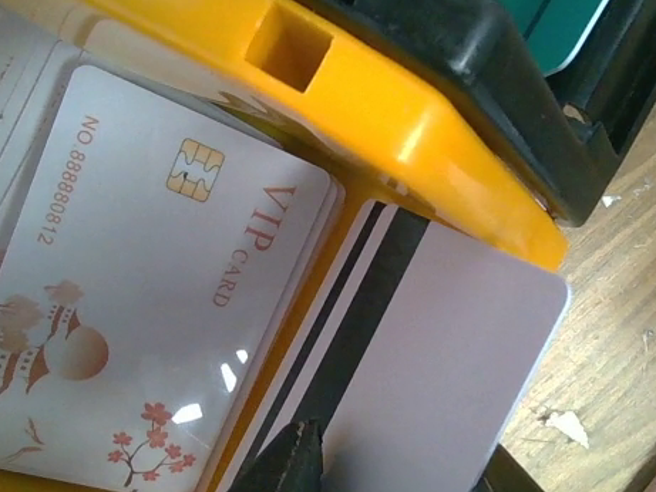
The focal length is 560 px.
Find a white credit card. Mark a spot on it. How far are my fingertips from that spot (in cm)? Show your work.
Where the fingertips would meet: pixel (383, 456), depth ≈ 9.5 cm
White credit card: pixel (164, 228), depth ≈ 11.1 cm
Forward = object depth - fingertip depth = 11.1 - 9.5 = 1.6 cm
Right of the fingertips ≈ -4.4 cm
Down from the fingertips ≈ -4.0 cm
Straight-line distance = √(forward² + right² + down²) = √(1.6² + (-4.4)² + (-4.0)²) = 6.2 cm
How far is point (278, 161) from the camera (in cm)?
11.3
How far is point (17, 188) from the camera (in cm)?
11.0
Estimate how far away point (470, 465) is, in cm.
7.3
